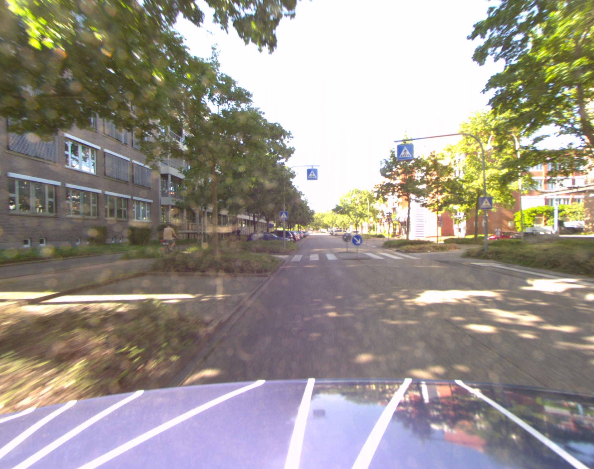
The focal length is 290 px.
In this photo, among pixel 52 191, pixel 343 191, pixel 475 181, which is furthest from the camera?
pixel 343 191

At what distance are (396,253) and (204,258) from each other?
11403 mm

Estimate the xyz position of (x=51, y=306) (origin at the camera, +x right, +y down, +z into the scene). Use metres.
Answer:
(-5.34, 1.57, 6.60)

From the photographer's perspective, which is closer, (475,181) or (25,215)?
(25,215)

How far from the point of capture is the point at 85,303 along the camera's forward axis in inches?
272

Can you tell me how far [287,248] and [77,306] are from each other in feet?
50.9

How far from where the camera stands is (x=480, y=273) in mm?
9953

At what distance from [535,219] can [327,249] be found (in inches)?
1862

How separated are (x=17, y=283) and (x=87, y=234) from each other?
13845mm

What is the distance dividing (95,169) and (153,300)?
22.3 meters

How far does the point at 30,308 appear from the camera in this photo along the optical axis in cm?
631

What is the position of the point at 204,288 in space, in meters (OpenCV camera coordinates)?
(-2.66, 1.59, 8.62)

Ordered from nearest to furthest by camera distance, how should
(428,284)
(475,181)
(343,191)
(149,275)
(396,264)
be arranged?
1. (428,284)
2. (149,275)
3. (396,264)
4. (475,181)
5. (343,191)

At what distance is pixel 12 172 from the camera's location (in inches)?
696

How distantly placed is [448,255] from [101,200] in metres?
26.3

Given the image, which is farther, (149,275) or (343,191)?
(343,191)

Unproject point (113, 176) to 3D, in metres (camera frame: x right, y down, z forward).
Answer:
(-17.31, -5.55, 28.40)

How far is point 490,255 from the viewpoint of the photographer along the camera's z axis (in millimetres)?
12468

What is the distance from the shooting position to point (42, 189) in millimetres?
19536

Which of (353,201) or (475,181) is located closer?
(475,181)

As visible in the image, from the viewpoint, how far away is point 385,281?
841 centimetres

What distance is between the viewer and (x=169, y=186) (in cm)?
3368

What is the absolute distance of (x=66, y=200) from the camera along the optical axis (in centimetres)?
2126
